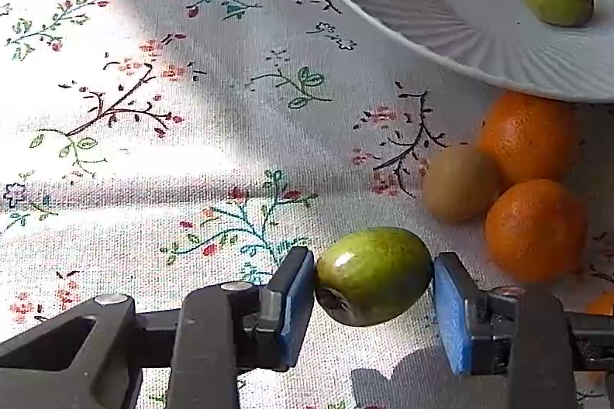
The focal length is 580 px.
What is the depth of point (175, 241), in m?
0.186
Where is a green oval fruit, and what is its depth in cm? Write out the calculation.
Pixel: (373, 275)
Edges: (374, 228), (374, 325)
Apparent size = 325 − 228 = 97 px
Actual size ≈ 2.5 cm
Depth = focal length × actual size ÷ apparent size = 580 × 2.5 ÷ 97 = 14.9 cm
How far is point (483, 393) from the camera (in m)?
0.170
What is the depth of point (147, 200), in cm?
19.2
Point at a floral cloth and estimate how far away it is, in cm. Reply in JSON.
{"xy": [96, 35], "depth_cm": 23.8}
